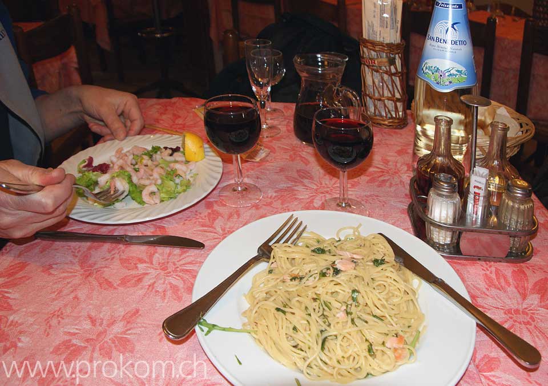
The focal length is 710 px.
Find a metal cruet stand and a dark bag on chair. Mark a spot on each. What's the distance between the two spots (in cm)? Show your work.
Metal cruet stand: at (468, 232), depth ≈ 77.5 cm
Dark bag on chair: at (291, 46), depth ≈ 136.7 cm
Offset across the image ≈ 37.1 cm
Depth offset = 136.7 − 77.5 = 59.2 cm
Total distance = √(offset across the image² + depth offset²) = √(37.1² + 59.2²) = 69.9 cm
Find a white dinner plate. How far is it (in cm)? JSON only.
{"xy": [133, 208], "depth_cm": 88.8}
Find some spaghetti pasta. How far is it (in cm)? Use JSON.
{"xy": [335, 307], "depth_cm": 71.5}
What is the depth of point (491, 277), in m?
0.771
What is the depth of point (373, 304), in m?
0.714
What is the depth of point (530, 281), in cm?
76.3
